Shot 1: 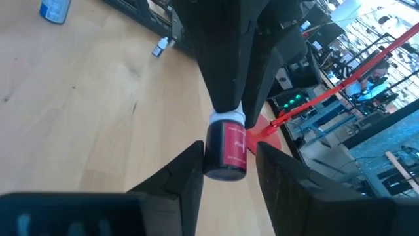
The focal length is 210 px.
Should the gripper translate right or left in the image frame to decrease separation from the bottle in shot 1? left
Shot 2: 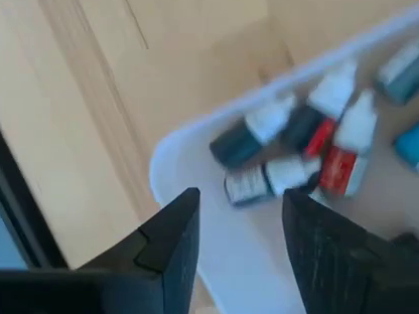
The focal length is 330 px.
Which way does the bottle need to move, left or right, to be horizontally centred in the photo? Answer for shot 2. left
